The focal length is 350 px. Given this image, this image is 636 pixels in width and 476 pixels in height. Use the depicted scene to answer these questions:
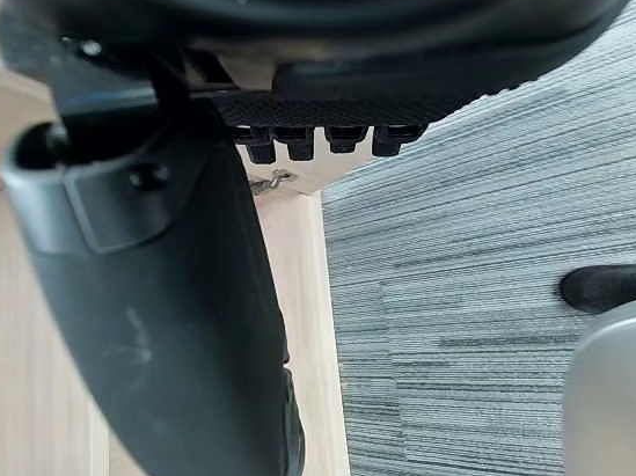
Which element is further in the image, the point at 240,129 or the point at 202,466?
the point at 240,129

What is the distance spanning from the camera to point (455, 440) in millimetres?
568

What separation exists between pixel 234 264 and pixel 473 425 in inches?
24.86

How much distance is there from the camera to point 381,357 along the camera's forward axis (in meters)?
0.66

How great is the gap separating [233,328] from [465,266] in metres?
0.58

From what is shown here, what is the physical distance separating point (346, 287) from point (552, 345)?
0.36 metres

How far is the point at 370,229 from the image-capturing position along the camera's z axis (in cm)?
69.1

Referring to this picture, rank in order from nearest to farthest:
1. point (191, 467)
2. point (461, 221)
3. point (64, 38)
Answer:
point (64, 38) → point (191, 467) → point (461, 221)

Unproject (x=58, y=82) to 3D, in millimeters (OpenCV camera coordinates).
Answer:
(-36, -22, 49)

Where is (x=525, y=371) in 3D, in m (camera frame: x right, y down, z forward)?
(0.312, 0.200, 0.518)

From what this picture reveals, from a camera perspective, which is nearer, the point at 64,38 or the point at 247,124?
the point at 64,38

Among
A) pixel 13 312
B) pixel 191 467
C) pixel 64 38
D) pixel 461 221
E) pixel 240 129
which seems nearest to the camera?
pixel 64 38

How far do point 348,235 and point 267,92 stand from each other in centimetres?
66.1

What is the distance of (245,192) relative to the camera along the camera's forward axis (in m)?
0.07

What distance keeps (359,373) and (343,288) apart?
165 mm

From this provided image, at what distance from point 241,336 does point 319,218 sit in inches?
27.00

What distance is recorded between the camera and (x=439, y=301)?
1.973 ft

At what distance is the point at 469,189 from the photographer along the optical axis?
0.58m

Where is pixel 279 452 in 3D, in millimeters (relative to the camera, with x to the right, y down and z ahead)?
(-8, 48, 79)

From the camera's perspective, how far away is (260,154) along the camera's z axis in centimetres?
11.6

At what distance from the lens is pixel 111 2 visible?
4.3 cm

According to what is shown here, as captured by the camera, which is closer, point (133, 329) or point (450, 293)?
point (133, 329)

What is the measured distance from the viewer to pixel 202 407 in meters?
0.06
